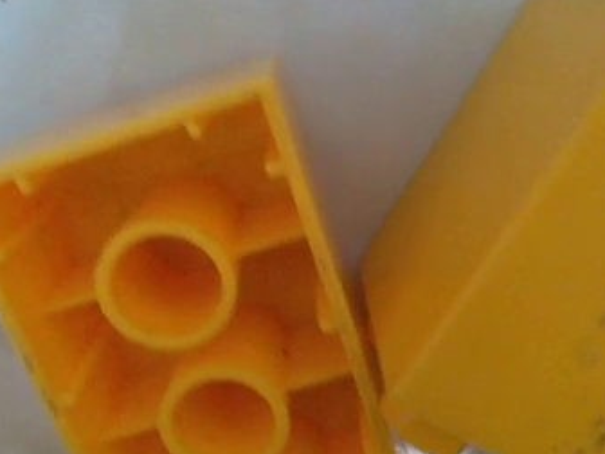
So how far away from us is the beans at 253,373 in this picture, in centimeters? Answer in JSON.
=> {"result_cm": null}
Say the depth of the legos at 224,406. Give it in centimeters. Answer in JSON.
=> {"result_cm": 7.7}
